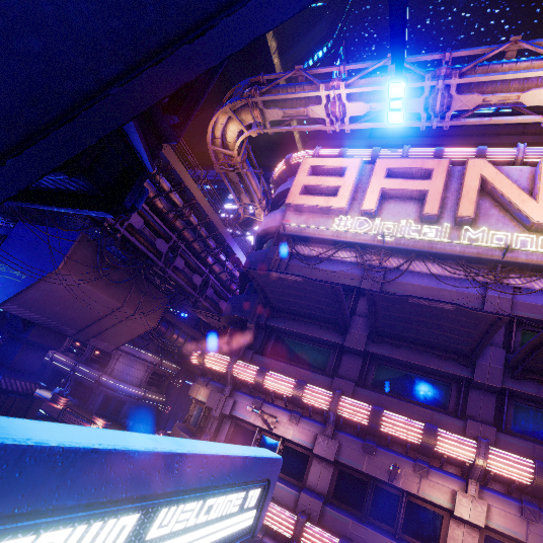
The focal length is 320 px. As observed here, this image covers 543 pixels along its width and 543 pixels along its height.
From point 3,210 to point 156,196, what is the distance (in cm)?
4509

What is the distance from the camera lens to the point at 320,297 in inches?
530

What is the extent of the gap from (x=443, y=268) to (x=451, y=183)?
14.1ft

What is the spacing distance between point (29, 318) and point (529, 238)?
1106 inches

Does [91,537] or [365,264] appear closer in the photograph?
[91,537]

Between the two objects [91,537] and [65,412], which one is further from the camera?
[65,412]

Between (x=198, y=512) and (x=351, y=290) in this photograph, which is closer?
(x=198, y=512)

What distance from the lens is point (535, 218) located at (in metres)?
13.6

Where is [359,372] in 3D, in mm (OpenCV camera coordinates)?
(3884, 4559, 14534)

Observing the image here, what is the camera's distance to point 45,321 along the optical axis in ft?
71.3

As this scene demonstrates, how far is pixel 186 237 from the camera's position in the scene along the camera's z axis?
24507mm

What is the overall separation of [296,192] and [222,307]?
15.5 meters

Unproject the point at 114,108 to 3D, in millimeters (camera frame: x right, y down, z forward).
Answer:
(-776, -796, 1604)

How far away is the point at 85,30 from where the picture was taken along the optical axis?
55.5 inches

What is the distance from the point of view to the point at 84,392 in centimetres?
3933

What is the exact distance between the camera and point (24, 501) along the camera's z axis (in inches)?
43.3

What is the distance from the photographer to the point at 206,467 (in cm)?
226

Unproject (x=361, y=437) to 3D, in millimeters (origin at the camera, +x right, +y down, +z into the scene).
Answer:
(3601, 6748, 13000)

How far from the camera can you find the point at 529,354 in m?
11.3

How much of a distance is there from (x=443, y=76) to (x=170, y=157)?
1415cm

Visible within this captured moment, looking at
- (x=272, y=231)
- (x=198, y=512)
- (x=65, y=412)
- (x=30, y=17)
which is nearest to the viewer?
(x=30, y=17)

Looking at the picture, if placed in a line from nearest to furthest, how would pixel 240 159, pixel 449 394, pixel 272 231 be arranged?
pixel 449 394, pixel 272 231, pixel 240 159

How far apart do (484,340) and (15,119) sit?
42.7ft
